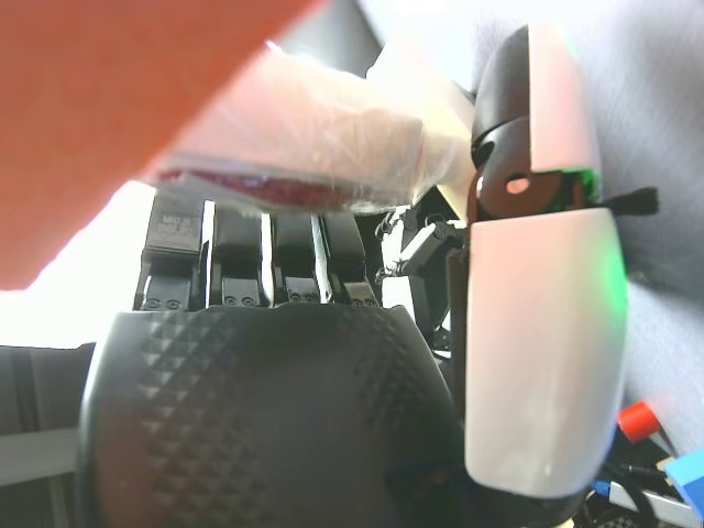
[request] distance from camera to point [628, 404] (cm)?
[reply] 35.5 centimetres
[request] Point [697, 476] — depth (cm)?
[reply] 16.7 centimetres
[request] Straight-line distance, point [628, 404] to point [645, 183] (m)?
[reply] 0.341 metres
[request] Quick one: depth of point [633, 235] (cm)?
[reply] 15.0 centimetres
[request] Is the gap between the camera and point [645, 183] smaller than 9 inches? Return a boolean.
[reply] true
